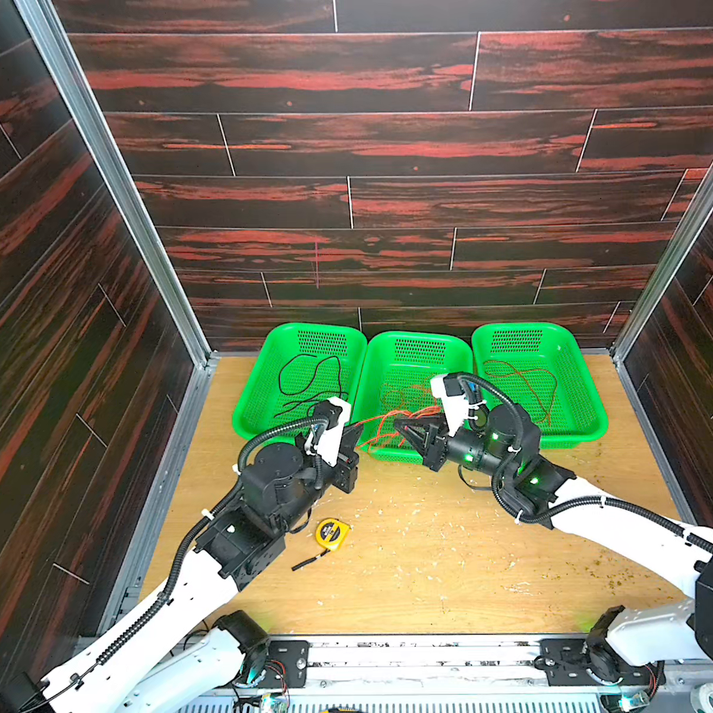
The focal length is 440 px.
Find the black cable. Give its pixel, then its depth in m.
(340, 391), 1.134 m
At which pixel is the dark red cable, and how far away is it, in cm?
(548, 419), 106.6 cm
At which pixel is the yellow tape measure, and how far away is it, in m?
(331, 533), 0.885 m
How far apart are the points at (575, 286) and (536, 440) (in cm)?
65.6
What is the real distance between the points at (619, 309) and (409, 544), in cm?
81.3
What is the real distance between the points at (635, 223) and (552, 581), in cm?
77.3
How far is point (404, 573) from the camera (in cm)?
85.3
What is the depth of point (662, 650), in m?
0.56
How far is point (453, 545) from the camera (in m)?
0.89
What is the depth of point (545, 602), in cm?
82.6
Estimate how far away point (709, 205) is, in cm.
90.1
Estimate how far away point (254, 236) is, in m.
0.97
